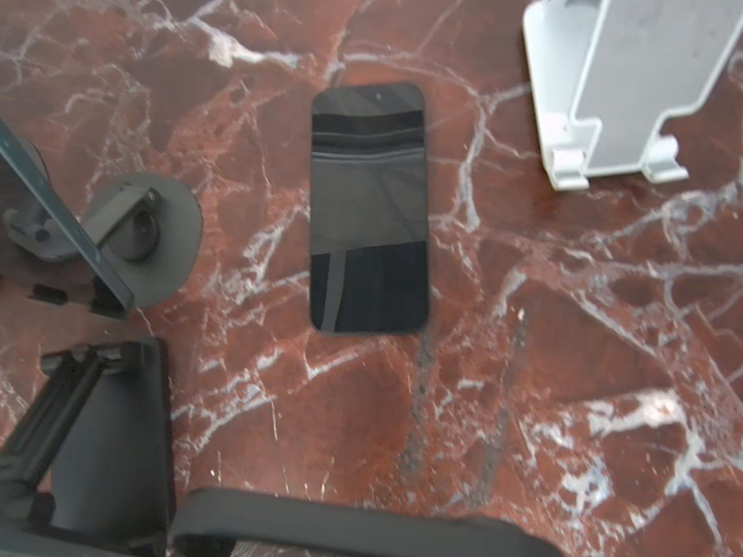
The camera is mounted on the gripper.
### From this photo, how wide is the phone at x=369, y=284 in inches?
approximately 2.8 inches

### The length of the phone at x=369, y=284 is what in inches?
approximately 5.9 inches

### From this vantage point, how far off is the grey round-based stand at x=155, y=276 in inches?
approximately 10.0 inches

